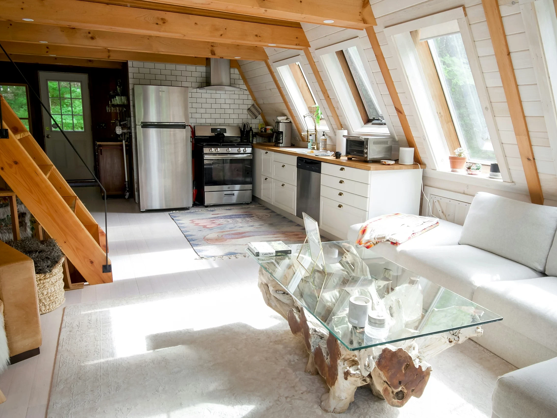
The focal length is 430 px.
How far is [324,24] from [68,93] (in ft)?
22.7

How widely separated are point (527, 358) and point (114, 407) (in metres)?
2.12

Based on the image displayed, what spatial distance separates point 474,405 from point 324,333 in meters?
0.79

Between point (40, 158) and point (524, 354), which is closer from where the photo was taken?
point (524, 354)

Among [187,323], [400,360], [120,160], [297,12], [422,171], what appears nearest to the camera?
[400,360]

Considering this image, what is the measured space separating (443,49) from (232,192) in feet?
12.8

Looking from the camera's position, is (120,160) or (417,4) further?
(120,160)

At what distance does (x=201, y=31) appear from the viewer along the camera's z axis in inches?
181

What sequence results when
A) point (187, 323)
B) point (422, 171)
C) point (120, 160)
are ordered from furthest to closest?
point (120, 160), point (422, 171), point (187, 323)

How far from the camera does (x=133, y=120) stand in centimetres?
658

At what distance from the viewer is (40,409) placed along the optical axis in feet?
6.61

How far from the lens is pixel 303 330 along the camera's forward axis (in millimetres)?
2316

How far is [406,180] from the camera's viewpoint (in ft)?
13.7

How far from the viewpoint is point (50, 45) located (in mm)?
6188

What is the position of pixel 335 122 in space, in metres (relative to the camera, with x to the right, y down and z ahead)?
(0.73, -1.09, 5.44)

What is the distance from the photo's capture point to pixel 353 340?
1648 millimetres

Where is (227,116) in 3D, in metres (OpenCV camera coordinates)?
(-0.86, -1.55, 7.26)

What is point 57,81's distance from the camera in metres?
8.68

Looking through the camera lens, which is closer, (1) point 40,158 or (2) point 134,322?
(2) point 134,322

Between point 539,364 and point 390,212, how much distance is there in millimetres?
2545

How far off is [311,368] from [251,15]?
2.95 meters

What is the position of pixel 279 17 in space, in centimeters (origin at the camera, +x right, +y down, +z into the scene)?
(1, -162, 364)

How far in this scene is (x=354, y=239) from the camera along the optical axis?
150 inches
